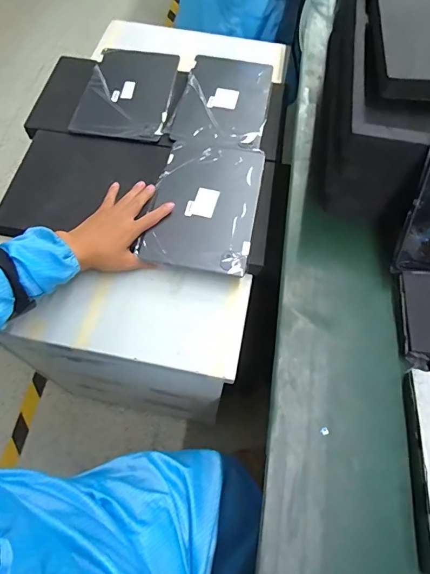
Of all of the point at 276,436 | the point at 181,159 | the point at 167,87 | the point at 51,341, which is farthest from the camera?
the point at 167,87

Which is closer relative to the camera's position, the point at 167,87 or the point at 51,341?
the point at 51,341

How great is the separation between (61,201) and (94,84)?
0.955ft

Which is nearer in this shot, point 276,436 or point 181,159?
point 276,436

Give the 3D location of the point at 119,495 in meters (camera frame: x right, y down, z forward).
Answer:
(-0.125, 0.273, 0.506)

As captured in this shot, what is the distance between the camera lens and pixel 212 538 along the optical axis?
506 mm

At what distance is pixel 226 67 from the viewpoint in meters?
0.80

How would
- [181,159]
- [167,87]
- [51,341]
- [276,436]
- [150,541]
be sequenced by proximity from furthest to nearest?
[167,87]
[181,159]
[51,341]
[150,541]
[276,436]

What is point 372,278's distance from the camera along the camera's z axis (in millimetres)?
500

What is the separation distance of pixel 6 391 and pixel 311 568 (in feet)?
3.22

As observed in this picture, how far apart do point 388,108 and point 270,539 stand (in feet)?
1.58

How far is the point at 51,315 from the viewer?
585mm

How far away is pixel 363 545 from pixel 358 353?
0.611 feet

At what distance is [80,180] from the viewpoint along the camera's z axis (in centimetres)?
64.9

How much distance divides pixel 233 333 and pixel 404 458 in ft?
0.90

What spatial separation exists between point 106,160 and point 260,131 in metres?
0.28

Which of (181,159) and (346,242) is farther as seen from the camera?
(181,159)

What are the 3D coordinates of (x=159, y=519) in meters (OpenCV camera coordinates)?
(-0.071, 0.296, 0.492)

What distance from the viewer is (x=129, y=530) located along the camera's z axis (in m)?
0.47

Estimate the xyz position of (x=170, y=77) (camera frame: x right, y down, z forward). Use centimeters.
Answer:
(-8.8, -41.8, 77.1)

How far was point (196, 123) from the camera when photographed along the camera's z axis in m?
0.71

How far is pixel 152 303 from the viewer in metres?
0.60

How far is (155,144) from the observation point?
2.292 feet
